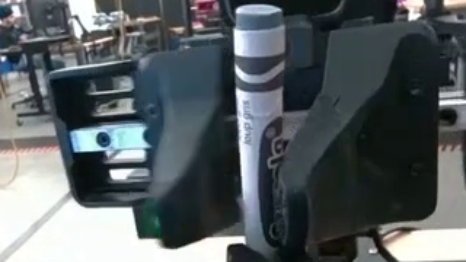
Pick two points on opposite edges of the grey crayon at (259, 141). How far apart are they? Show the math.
Physical size ≈ 4.9 cm
Edge pixels: (259, 5), (259, 251)
Size in pixels = 251 - 5 = 246 px
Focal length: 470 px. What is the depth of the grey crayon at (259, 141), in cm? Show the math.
Distance = focal length * physical size / size in pixels = 470 * 4.9 / 246 = 9.4 cm
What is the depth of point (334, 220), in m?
0.106
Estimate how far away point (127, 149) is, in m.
0.181
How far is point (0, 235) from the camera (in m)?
2.866
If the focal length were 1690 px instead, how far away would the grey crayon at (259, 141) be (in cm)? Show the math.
Distance = focal length * physical size / size in pixels = 1690 * 4.9 / 246 = 33.7 cm
